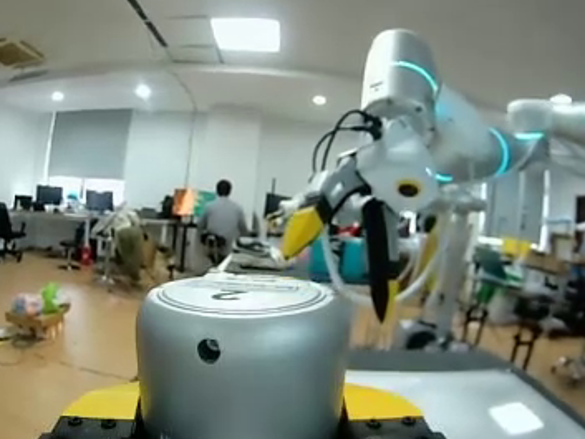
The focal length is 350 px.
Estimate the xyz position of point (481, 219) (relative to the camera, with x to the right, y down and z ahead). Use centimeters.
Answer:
(283.1, -3.0, 471.0)

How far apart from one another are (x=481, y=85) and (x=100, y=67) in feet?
14.453

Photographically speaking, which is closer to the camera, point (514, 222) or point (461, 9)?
point (461, 9)

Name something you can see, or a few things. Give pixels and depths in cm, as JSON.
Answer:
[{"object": "silver cylindrical probe", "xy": [241, 375], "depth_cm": 6.2}]

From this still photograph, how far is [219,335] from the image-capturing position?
0.063 meters

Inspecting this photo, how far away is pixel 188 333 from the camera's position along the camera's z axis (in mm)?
64

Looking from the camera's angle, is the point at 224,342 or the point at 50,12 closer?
the point at 224,342

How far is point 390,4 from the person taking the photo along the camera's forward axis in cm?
224.0

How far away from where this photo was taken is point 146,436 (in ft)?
0.230

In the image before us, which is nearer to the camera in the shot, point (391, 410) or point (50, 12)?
point (391, 410)

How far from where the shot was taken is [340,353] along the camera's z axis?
2.97 inches

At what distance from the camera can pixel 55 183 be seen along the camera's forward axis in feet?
14.621

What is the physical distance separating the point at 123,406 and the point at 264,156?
4.930m

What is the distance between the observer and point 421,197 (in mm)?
346

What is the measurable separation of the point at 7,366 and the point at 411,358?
2074 mm

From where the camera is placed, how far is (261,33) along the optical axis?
289.8 centimetres

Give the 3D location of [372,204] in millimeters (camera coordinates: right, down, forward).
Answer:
(88, -17, 383)

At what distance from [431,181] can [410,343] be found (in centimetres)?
214.5
